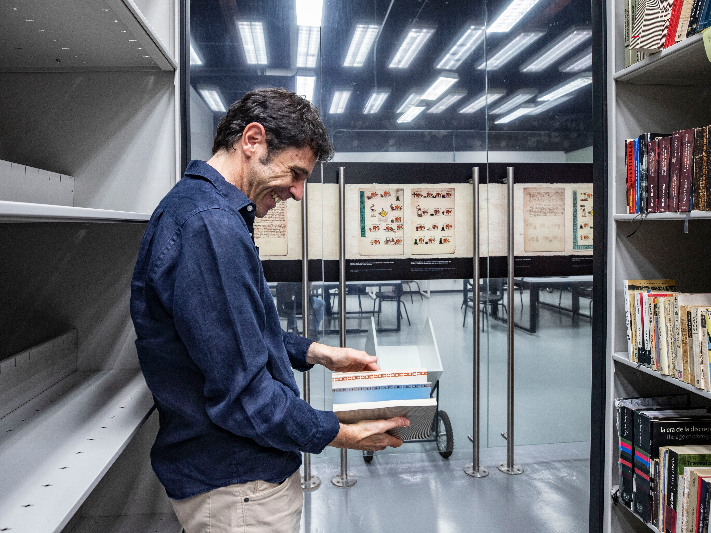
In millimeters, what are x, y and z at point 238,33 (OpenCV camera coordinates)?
(-730, -1463, 2985)

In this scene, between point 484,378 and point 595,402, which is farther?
point 484,378

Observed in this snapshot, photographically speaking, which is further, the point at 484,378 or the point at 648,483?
the point at 484,378

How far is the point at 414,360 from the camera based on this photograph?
3138 millimetres

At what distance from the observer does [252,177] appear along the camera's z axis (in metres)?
1.27

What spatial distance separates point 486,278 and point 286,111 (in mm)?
2203

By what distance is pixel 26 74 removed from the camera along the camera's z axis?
1.60m

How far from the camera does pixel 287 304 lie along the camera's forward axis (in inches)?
121

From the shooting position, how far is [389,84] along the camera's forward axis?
3.08m

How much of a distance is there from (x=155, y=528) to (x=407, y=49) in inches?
115

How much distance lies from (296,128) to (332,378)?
836 millimetres

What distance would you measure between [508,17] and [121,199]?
108 inches

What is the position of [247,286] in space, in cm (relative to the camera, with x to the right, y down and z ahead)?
(-23, 4, 104)

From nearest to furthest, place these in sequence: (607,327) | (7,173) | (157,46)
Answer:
(7,173)
(157,46)
(607,327)

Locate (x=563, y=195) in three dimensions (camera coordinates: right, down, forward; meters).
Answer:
(1.38, -0.47, 3.05)

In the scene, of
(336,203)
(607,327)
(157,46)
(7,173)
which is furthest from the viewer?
(336,203)

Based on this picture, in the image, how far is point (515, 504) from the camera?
255 centimetres

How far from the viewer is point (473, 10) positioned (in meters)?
3.06

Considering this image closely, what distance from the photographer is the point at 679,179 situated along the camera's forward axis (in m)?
1.45

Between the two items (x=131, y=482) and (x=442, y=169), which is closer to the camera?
(x=131, y=482)

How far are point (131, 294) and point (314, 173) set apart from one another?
194 cm

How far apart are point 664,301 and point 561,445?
6.93 ft

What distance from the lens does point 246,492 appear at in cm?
117
